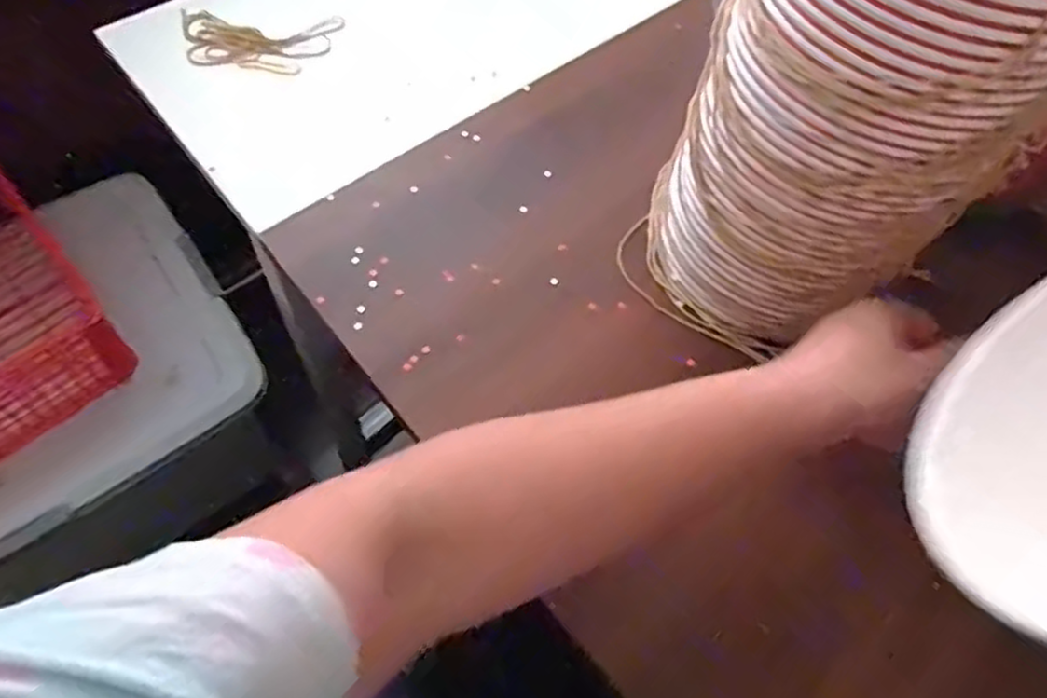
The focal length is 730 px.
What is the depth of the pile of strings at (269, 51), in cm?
62.9
